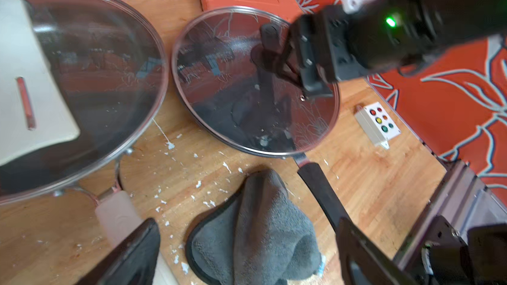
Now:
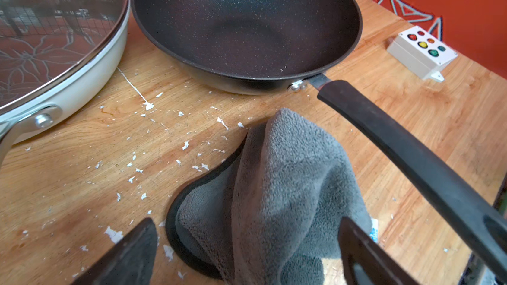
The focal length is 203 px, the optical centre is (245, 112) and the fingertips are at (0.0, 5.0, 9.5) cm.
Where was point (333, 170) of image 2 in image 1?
[304, 236]
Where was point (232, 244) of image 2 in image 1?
[234, 269]
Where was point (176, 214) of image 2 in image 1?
[192, 241]
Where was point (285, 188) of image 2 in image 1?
[277, 246]
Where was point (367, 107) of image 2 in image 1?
[326, 191]
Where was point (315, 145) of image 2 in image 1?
[297, 223]
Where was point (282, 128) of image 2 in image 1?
[279, 207]
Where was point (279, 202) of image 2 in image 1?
[273, 254]
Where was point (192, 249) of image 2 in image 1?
[203, 268]
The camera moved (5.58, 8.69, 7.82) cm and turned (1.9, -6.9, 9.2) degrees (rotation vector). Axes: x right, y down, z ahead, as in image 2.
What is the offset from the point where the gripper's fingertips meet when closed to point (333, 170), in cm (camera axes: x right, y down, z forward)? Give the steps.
Match in image 1: (304, 236)
Lens distortion: small, but non-square pixels can throw off triangulation
Depth by eye ≈ 13.3 cm
Right of the camera ≈ 5.7 cm
Down from the camera ≈ 3.6 cm
Offset = (right, down, depth) − fingertips = (5.7, 3.6, 13.3) − (0.0, 5.0, 9.5) = (5.7, -1.4, 3.8) cm
Is that point where the fingertips would close? no
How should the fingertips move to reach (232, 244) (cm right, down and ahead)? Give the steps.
Match in image 1: (234, 269)
Lens distortion: small
Without the rotation = (234, 269) rotated by (-1.9, 6.9, -9.2) degrees = (285, 279)
Disparity in x = 285 − 232 = 53 px
Pixels from centre = 285 − 245 = 40 px
Depth = (focal length × move right − pixels from centre × move ahead) ÷ disparity = (203 × 5.58 − 40 × 7.82) ÷ 53 = (1132.74 − 312.8) ÷ 53 = 819.94 ÷ 53 = 15.5 cm
Right of the camera ≈ -1.0 cm
Down from the camera ≈ 9.5 cm
Offset = (right, down, depth) − fingertips = (-1.0, 9.5, 15.5) − (0.0, 5.0, 9.5) = (-1.0, 4.5, 6.0) cm
Is that point where the fingertips would close? no
